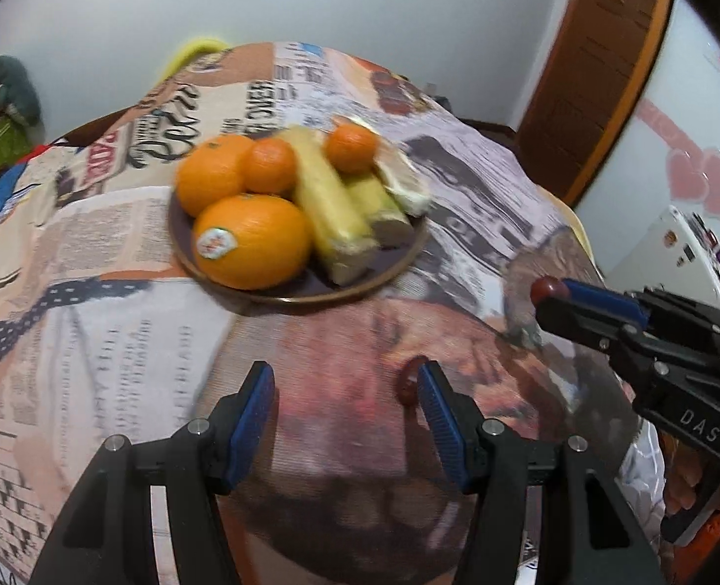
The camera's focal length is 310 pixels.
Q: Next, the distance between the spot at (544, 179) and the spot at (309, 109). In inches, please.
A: 79.9 inches or so.
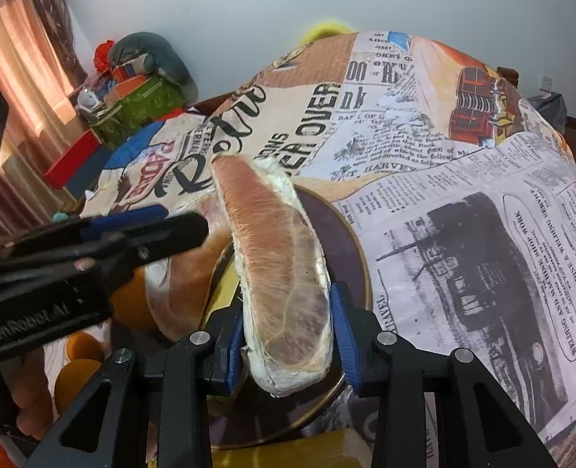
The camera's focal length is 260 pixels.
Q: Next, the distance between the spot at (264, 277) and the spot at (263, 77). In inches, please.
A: 19.7 inches or so.
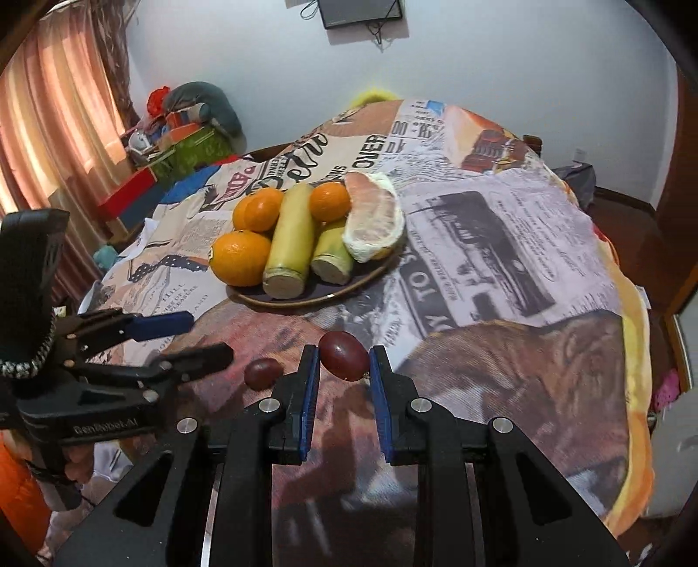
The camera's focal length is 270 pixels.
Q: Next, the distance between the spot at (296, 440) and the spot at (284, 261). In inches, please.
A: 6.1 inches or so.
